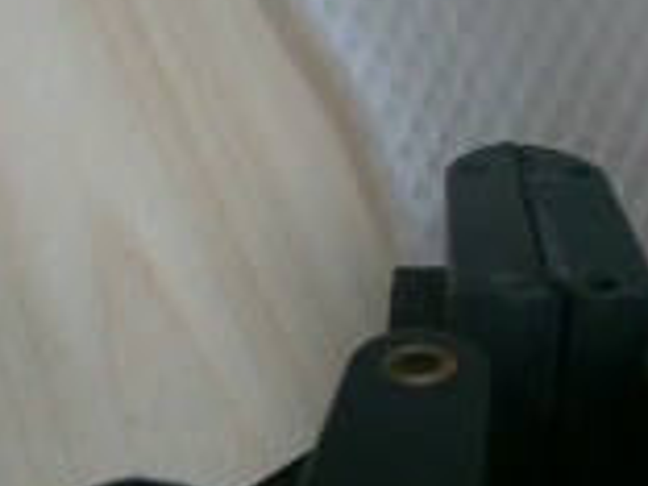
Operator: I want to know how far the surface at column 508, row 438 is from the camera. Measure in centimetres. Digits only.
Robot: 7.7
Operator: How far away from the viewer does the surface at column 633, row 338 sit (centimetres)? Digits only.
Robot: 7.2
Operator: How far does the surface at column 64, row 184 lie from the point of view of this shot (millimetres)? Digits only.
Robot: 119
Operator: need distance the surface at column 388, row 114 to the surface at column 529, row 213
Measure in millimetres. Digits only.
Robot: 37
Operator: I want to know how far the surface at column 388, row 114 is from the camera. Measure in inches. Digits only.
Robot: 4.6
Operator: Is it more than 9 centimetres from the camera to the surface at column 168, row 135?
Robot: Yes.
